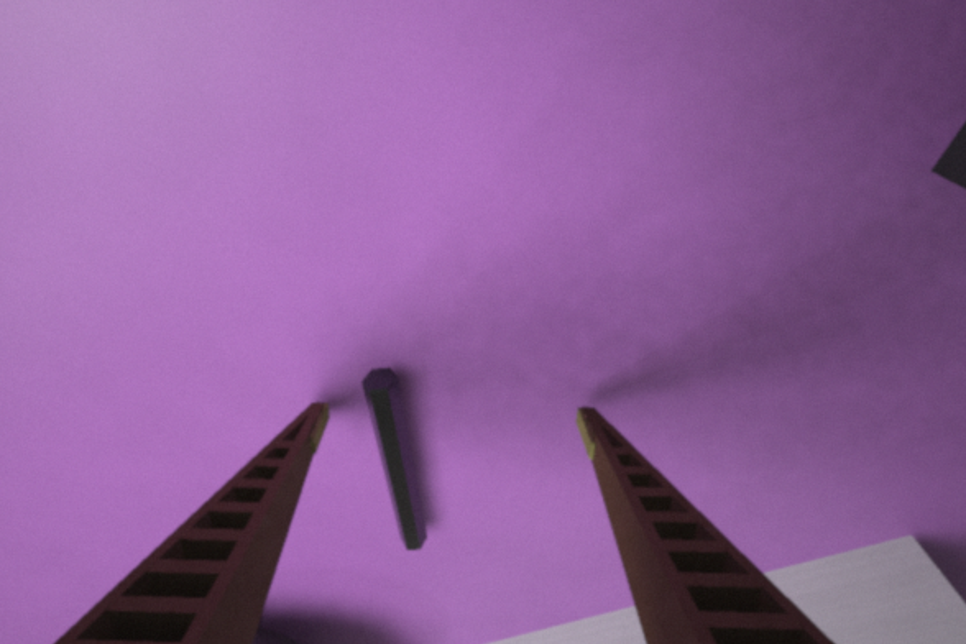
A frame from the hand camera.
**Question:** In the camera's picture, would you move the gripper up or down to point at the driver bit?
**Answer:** down

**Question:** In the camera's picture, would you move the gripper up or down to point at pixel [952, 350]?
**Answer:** up

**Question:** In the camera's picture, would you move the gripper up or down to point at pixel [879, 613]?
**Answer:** down

